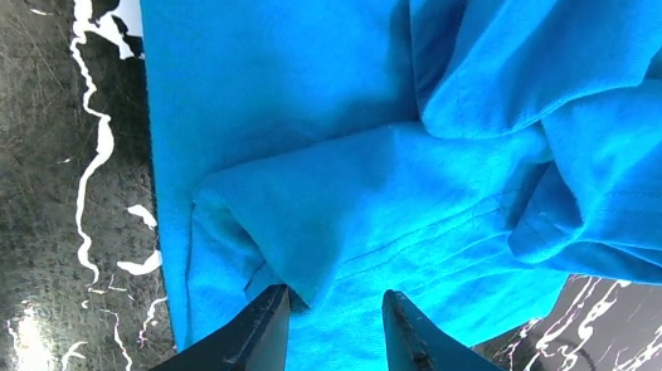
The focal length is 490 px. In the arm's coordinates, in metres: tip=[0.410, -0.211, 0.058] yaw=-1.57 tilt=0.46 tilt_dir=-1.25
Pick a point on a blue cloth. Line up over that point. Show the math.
Blue cloth: at (451, 116)
Where the gripper would land: (287, 214)
Error right in the picture ≈ 0.042 m
Error up in the picture ≈ 0.045 m
Picture right, in the arm's axes = (cos(yaw), sin(yaw)) = (cos(-1.57), sin(-1.57)) = (0.001, -1.000)
Picture up, in the arm's axes = (-sin(yaw), cos(yaw)) = (1.000, 0.001)
Move = error right * picture right + error up * picture up = 0.042 * (0.001, -1.000) + 0.045 * (1.000, 0.001) = (0.045, -0.042) m
Target = tip + move = (0.410, -0.211) + (0.045, -0.042) = (0.455, -0.253) m
Length of the move = sqrt(0.045^2 + (-0.042)^2) = 0.062 m
Lined up to begin with (within 0.02 m)? 0.062 >= 0.02, so no
